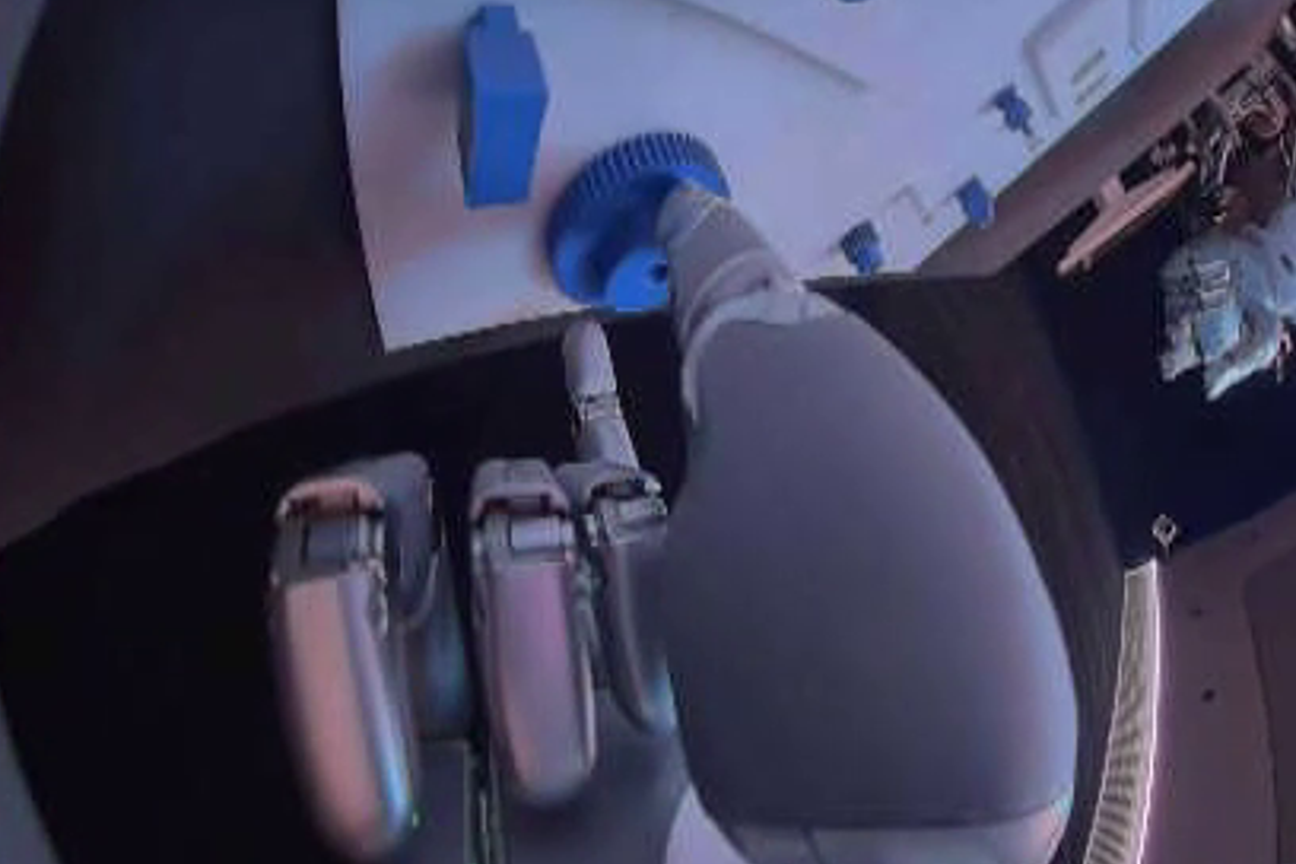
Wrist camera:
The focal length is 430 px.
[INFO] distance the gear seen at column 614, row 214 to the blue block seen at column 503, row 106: 59 mm
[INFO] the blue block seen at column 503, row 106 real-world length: 33 mm
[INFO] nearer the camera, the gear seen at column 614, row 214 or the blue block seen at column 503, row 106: the blue block
